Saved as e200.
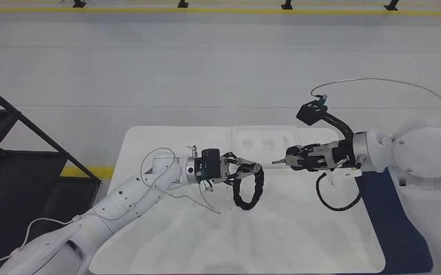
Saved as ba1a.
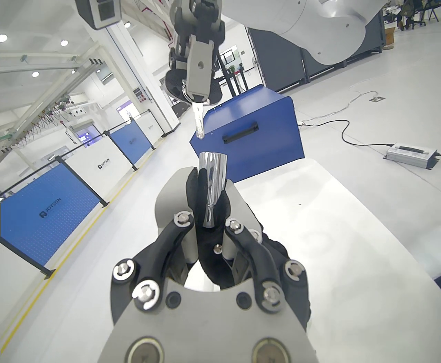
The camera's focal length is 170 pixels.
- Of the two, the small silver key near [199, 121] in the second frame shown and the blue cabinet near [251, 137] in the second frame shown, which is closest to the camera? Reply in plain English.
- The small silver key, it seems.
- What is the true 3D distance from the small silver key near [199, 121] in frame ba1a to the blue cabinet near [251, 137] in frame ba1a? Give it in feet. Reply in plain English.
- Best guess: 1.7 ft.
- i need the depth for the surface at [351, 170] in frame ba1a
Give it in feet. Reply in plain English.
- Depth: 4.0 ft.
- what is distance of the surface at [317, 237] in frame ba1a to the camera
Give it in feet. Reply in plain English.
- About 1.2 ft from the camera.
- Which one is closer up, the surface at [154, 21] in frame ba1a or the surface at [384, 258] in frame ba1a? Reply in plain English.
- The nearer one is the surface at [384, 258] in frame ba1a.
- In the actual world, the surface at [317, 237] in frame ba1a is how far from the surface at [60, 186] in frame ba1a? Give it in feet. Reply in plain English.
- They're about 11.6 ft apart.
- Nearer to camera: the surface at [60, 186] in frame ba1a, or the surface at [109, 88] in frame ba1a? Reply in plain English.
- I'd say the surface at [60, 186] in frame ba1a.
